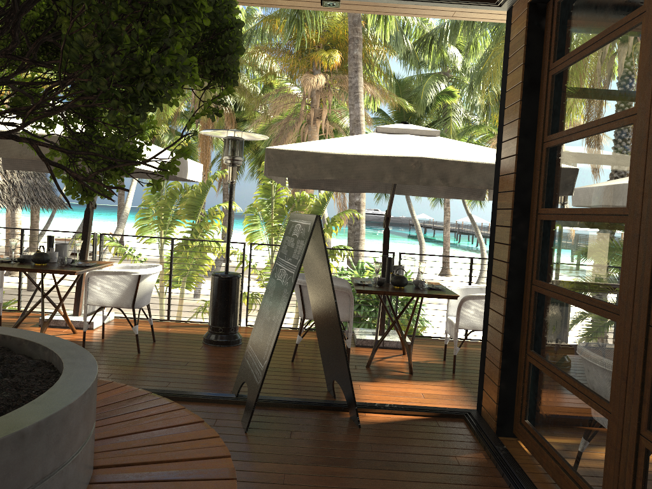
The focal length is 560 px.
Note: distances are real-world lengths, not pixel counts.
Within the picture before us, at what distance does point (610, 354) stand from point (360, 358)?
317 centimetres

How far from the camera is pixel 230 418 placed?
12.4 ft

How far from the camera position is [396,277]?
5267 mm

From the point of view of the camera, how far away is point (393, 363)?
17.8 feet

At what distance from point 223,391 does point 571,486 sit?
2.48 meters

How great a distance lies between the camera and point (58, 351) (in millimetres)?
2058

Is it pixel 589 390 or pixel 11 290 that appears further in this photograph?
pixel 11 290

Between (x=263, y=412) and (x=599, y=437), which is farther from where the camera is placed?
(x=263, y=412)

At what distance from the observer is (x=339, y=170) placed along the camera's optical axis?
429 cm

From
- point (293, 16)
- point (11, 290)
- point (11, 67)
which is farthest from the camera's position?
point (11, 290)

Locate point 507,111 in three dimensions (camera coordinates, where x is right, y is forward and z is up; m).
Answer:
(1.25, 3.91, 0.84)

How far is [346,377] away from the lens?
3.80m

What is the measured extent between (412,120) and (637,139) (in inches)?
1243

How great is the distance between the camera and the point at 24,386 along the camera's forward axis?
1.76m

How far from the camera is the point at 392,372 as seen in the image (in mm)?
5126

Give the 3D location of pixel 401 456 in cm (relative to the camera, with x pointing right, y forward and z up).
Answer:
(45, 335, -132)

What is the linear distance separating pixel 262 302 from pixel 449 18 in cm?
262

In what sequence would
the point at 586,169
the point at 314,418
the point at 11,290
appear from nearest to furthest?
the point at 586,169 < the point at 314,418 < the point at 11,290

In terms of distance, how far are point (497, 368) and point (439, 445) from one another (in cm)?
65

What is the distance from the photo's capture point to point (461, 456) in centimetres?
340

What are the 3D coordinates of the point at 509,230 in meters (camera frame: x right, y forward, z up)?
(1.20, 3.71, 0.02)

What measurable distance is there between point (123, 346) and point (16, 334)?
10.8 feet

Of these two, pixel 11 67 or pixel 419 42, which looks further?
pixel 419 42
